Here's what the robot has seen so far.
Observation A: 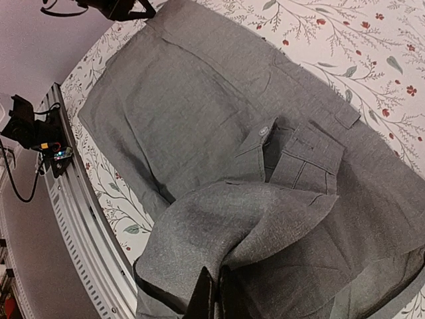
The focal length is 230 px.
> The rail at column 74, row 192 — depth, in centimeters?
38.9 centimetres
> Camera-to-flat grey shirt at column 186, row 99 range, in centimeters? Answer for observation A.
33.2 centimetres
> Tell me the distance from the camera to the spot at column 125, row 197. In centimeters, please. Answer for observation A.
33.6 centimetres
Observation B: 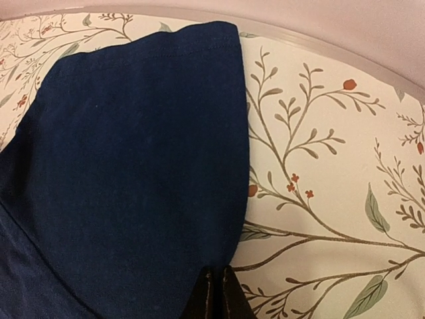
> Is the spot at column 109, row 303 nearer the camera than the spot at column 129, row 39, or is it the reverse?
The spot at column 109, row 303
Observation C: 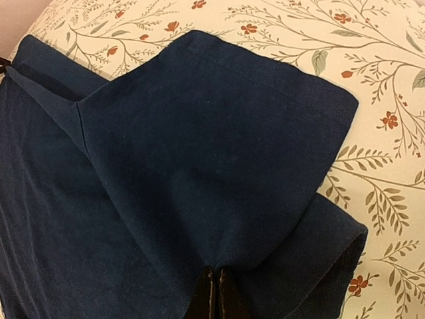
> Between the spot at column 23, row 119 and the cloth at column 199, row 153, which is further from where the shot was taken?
The spot at column 23, row 119
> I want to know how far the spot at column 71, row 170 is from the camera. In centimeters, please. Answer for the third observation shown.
17.9 centimetres
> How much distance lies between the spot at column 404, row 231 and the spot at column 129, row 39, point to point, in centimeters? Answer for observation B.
22.5 centimetres
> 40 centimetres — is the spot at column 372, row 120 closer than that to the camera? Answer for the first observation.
Yes
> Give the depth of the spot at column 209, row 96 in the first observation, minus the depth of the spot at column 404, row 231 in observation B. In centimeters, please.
23.0 centimetres
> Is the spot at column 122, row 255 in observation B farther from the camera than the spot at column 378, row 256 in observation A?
No
